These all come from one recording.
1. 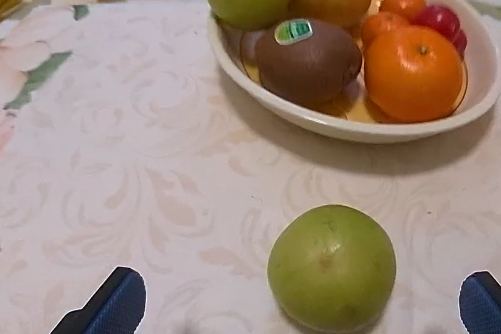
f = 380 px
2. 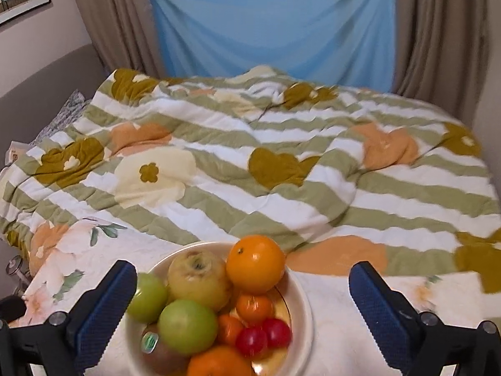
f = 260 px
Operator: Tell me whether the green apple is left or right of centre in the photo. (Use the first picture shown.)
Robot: right
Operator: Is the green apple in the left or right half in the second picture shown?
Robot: left
